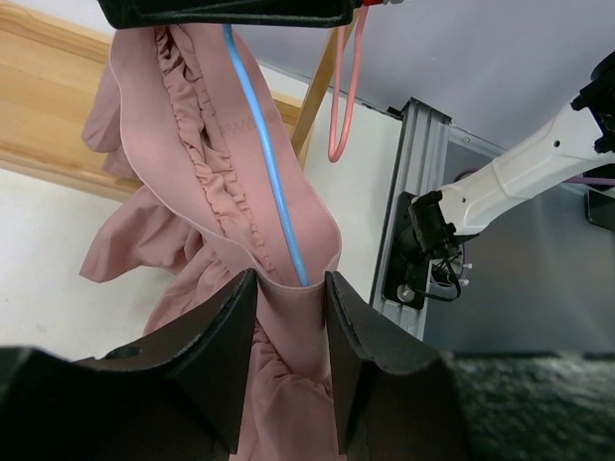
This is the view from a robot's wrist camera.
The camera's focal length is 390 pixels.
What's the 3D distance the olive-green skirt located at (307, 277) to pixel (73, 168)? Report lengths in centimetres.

I can't answer that: there isn't an olive-green skirt in the photo.

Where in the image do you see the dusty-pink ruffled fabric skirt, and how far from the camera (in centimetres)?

(202, 140), 24.6 cm

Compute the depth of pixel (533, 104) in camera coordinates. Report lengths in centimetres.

roughly 70.0 cm

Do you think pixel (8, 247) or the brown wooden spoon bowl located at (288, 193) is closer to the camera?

I don't see a brown wooden spoon bowl.

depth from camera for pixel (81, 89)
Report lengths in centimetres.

roughly 59.2 cm

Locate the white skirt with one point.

There isn't a white skirt in this view.

